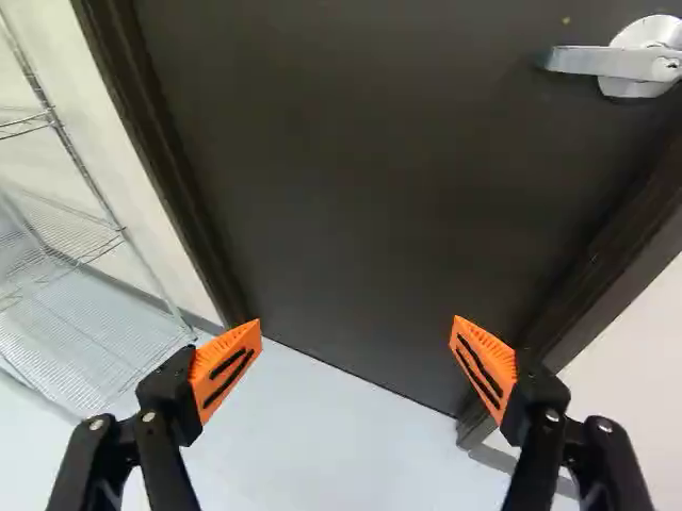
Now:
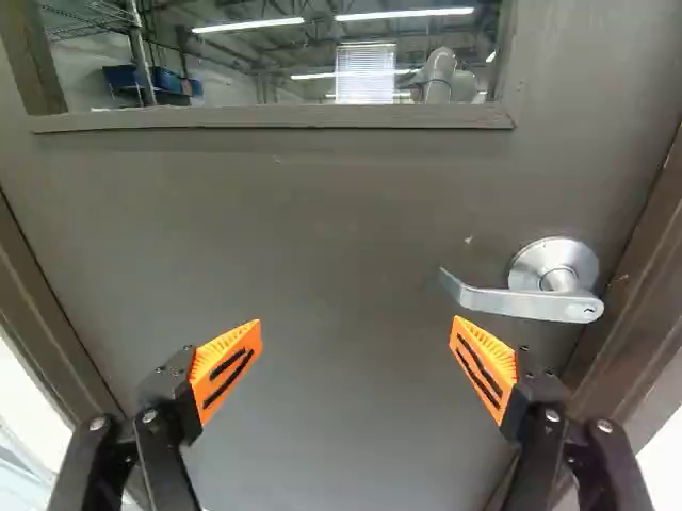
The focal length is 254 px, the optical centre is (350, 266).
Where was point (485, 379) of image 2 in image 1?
on the gripper
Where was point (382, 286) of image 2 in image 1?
[467, 85]
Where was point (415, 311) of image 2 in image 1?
[495, 114]
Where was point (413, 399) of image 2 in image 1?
[472, 222]
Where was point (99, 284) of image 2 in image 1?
[210, 110]
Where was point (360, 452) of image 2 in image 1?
[411, 281]
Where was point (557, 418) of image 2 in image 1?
on the gripper
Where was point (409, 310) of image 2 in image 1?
[490, 113]
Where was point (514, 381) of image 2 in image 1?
on the gripper
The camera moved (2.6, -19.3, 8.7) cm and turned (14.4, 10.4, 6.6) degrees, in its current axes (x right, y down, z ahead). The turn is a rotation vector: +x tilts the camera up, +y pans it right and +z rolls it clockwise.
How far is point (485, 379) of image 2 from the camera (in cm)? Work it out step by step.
Same point in image 1: it moves with the camera, so can't triangulate
Depth by eye ≈ 13.6 cm
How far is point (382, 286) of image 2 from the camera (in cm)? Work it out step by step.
Same point in image 1: (467, 85)
Lens distortion: small
Without the rotation = (467, 85) rotated by (-14.4, -10.4, -6.6) degrees = (390, 167)
Shift in y = 167 − 286 = -119 px
Pixels from centre = 167 − 266 = -99 px
Depth = (focal length × move down − pixels from centre × move ahead) ÷ shift = (254 × (-19.3) − (-99) × 8.7) ÷ (-119) = (-4902.2 − (-861.3)) ÷ (-119) = -4040.9 ÷ (-119) = 34.0 cm
